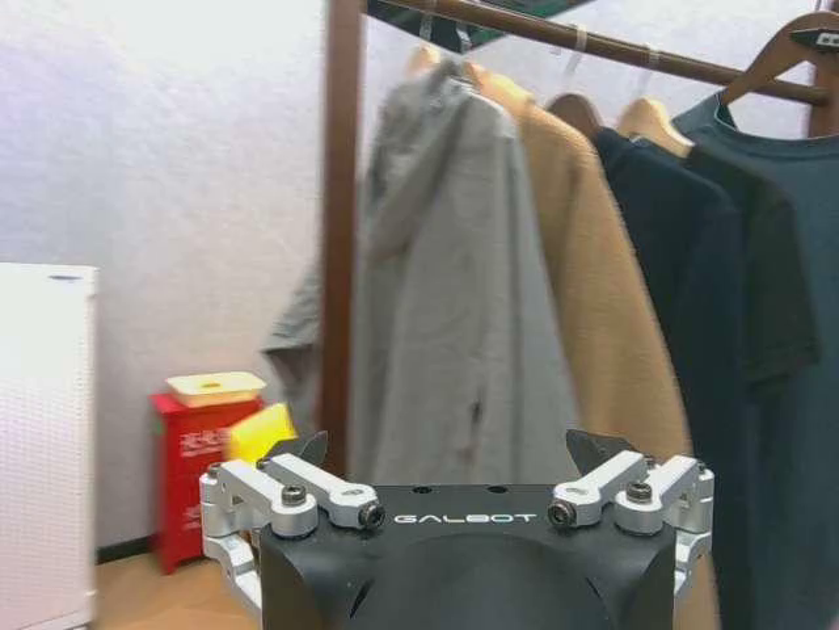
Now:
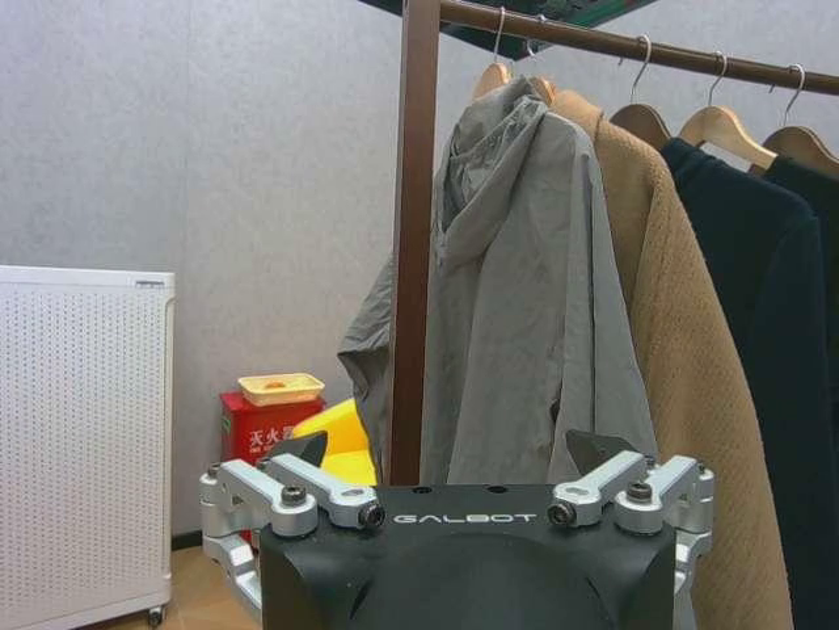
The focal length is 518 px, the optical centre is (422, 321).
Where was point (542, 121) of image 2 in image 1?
[468, 104]
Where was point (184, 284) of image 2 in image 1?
[107, 278]
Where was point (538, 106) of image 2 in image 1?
[465, 89]
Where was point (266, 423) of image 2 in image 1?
[201, 425]
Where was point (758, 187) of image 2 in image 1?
[680, 177]
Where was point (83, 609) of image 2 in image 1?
out of view
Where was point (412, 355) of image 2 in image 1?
[337, 352]
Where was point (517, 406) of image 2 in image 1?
[444, 405]
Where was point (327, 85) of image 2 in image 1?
[263, 72]
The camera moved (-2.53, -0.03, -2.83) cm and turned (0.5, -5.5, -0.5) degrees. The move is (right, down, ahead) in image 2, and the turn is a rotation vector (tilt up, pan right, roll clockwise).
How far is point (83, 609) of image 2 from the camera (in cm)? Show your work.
Same point in image 1: out of view, so can't triangulate
Depth by eye ≈ 125.2 cm
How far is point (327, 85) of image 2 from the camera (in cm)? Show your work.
Same point in image 1: (263, 72)
Lens distortion: small
Corrected for the turn = (263, 72) rotated by (-0.5, 5.5, 0.5) degrees = (319, 82)
Shift in x = 319 − 327 = -8 px, too small to triangulate
Depth by eye ≈ 201.6 cm
